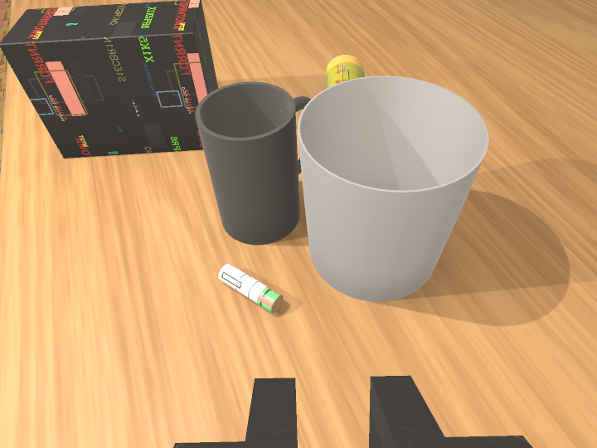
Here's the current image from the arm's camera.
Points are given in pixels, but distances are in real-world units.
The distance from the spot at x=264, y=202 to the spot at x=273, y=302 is 7.2 centimetres.
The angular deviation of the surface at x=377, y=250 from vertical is 3 deg.
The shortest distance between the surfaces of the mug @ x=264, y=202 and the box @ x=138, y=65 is 6.6 centimetres.
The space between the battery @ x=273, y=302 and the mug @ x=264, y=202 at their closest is 2.8 centimetres.
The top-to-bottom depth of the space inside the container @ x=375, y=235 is 11.6 centimetres.
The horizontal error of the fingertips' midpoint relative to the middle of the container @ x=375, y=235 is 18.5 centimetres.
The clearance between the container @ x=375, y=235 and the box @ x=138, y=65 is 13.1 centimetres.
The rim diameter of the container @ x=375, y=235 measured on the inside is 10.8 centimetres.
